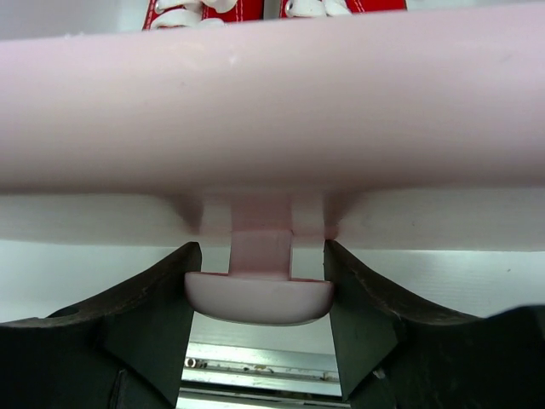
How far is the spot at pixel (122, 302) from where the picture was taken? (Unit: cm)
I'd say 8.3 centimeters.
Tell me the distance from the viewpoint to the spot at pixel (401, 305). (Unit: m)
Around 0.078 meters.
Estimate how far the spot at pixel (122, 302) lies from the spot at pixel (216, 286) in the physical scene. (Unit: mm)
~31 millimeters
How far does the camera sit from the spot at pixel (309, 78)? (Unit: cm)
Its depth is about 6.1 centimeters.
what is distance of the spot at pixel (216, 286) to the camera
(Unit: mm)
107 millimeters, roughly.
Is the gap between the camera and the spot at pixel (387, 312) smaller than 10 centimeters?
yep
